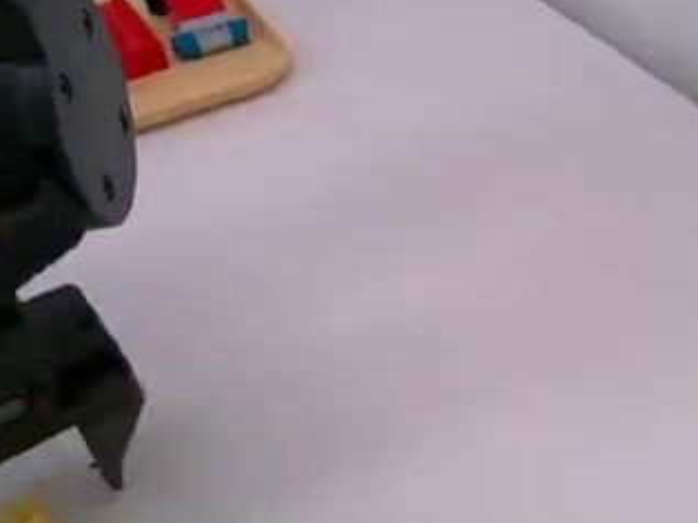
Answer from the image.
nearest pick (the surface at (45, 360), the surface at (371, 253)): The surface at (45, 360)
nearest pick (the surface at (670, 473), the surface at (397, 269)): The surface at (670, 473)
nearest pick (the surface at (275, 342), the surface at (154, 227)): The surface at (275, 342)
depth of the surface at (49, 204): 20 centimeters
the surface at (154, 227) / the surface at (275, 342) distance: 11 centimeters
